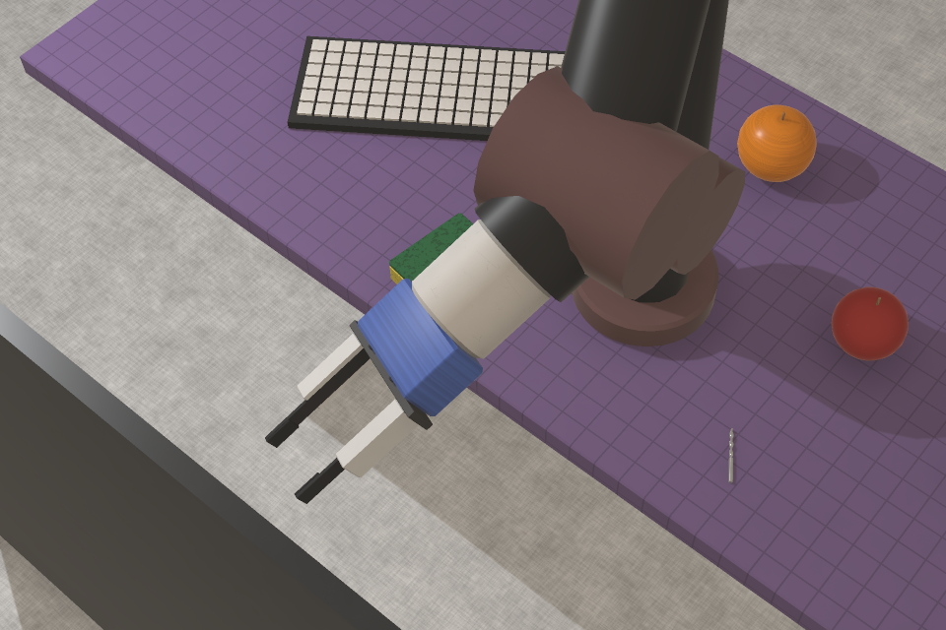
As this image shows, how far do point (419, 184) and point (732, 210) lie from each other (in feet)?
1.164

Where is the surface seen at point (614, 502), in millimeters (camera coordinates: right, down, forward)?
(212, 281, 2127)

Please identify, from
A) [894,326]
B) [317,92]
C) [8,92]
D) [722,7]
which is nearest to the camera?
[722,7]

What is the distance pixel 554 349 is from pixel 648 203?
534 millimetres

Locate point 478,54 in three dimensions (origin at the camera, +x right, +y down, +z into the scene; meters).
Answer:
(0.006, -0.290, 1.582)

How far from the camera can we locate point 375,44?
5.218 feet

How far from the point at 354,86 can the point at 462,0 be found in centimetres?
18.9

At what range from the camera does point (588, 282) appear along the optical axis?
4.533 ft

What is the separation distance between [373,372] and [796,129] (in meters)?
0.995

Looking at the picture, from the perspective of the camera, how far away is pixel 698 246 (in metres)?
1.276

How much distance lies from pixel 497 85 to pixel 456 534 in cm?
79.7

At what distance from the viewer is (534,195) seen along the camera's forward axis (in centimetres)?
89.0

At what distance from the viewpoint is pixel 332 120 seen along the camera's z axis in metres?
1.532

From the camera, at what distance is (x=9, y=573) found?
2077 mm

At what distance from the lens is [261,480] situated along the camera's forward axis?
215.6 centimetres

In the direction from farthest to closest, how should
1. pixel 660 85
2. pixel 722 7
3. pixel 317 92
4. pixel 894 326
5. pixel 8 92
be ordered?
pixel 8 92
pixel 317 92
pixel 894 326
pixel 722 7
pixel 660 85

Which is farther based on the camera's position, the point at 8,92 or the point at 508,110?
the point at 8,92

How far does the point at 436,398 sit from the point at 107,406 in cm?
31.8

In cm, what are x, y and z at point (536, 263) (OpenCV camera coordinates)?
(4.0, -3.3, 89.4)

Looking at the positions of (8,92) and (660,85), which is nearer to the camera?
(660,85)

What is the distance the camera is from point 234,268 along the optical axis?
2.381 metres

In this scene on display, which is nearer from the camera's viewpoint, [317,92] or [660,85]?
[660,85]

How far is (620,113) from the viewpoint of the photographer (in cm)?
88.7
